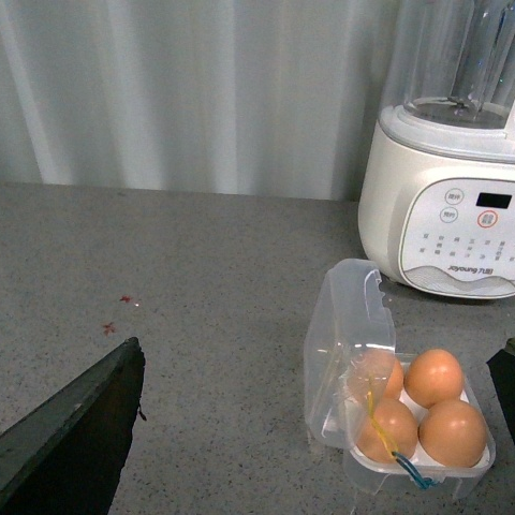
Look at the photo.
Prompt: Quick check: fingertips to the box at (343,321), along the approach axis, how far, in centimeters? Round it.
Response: 12 centimeters

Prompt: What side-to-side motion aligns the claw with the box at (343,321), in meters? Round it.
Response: Right 0.03 meters

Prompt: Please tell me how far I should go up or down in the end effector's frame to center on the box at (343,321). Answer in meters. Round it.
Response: Down 0.08 meters

